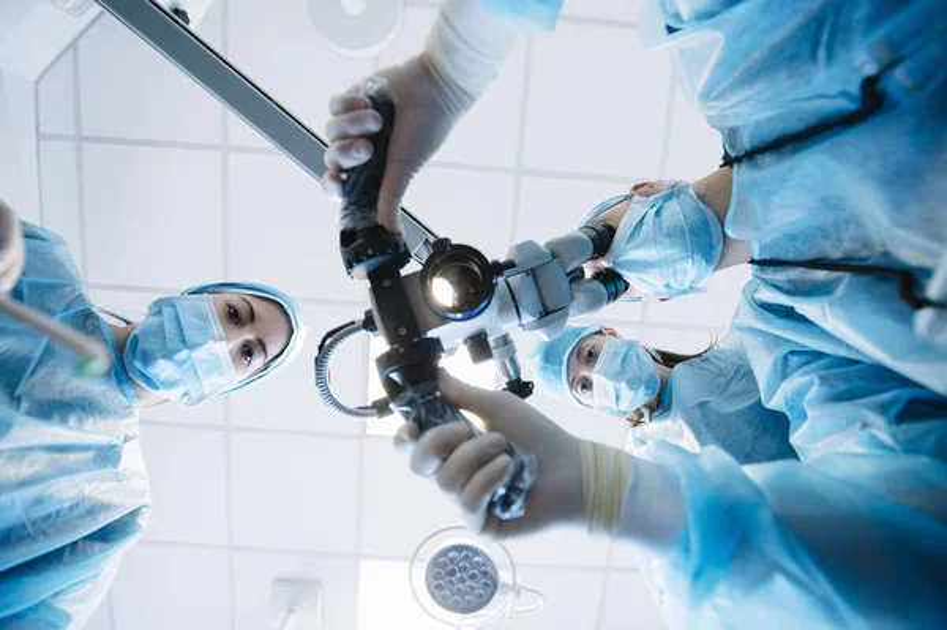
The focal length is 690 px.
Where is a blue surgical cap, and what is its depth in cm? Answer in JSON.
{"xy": [286, 307], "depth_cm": 131.2}
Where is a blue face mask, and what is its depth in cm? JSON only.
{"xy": [666, 242], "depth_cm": 93.0}
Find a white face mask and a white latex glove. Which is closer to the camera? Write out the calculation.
White face mask: pixel (624, 378), depth: about 120.0 cm
White latex glove: pixel (493, 465), depth: about 62.0 cm
Compare the depths: 62.0 < 120.0
Closer to the camera: white latex glove
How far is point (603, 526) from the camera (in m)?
0.65
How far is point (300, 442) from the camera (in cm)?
156.8
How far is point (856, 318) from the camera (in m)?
0.67
